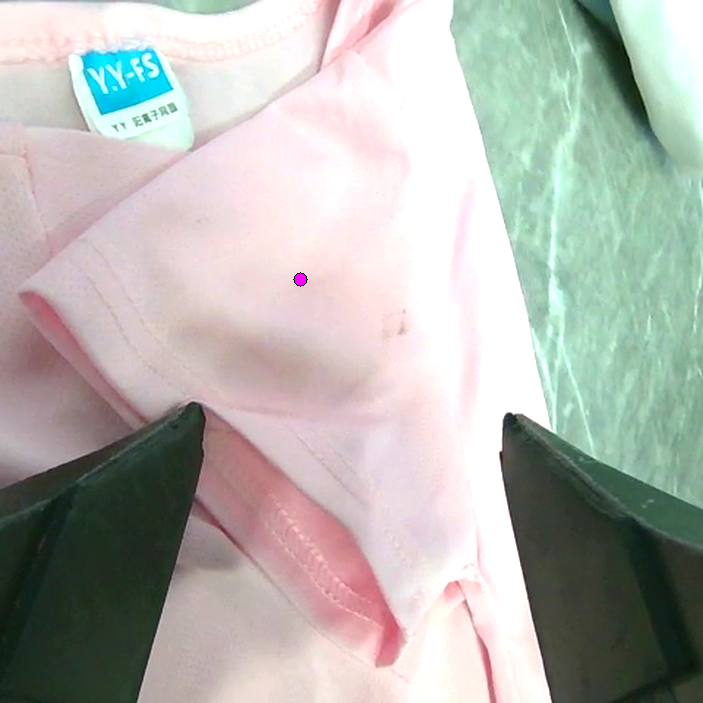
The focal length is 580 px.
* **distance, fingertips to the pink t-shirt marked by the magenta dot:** 4.6 centimeters
